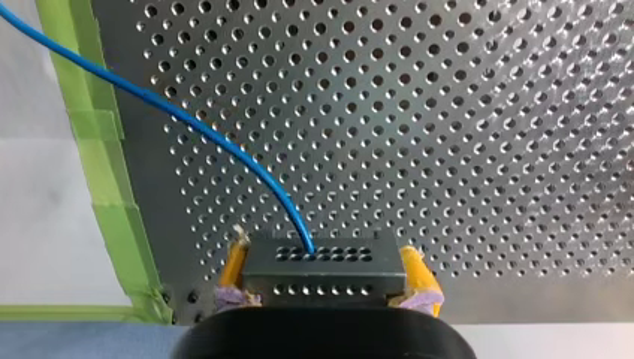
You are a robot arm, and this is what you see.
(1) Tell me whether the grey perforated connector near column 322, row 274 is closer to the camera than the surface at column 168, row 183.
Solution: yes
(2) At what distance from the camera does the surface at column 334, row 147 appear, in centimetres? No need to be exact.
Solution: 37 centimetres
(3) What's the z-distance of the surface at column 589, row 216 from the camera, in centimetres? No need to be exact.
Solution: 39 centimetres
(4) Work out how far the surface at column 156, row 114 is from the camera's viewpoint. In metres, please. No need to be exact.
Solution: 0.36 metres
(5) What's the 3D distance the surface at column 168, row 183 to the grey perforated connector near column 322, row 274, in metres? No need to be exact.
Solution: 0.31 metres
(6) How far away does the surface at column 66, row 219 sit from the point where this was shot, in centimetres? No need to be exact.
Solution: 43 centimetres
